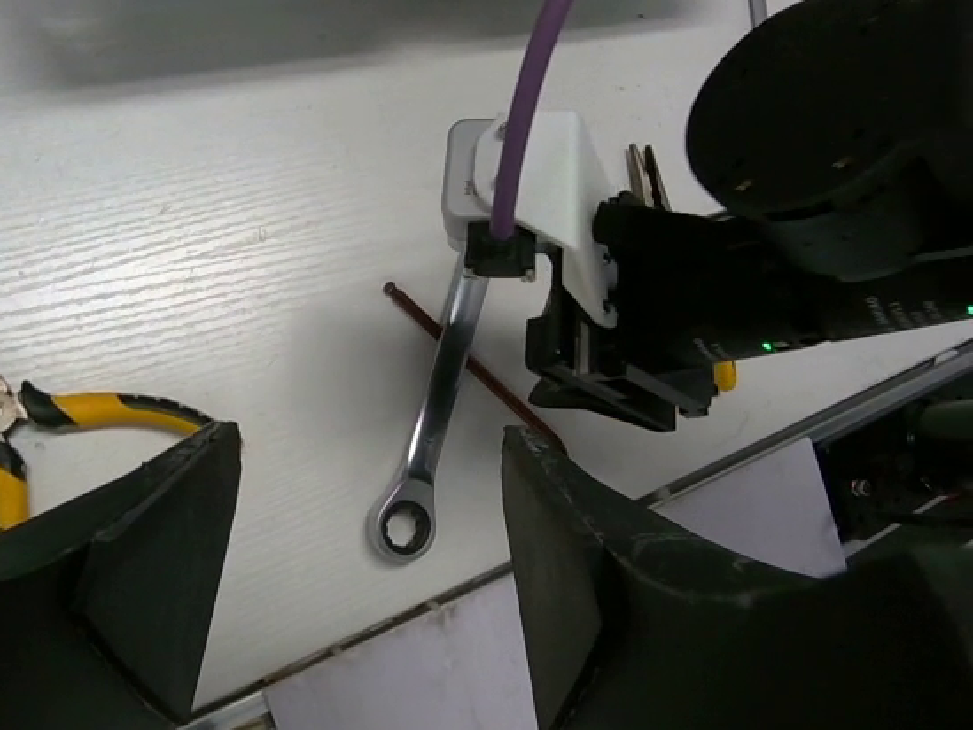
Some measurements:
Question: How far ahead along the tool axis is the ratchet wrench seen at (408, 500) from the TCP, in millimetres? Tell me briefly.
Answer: Still 85 mm.

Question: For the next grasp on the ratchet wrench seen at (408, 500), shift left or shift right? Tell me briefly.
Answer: Easy: right.

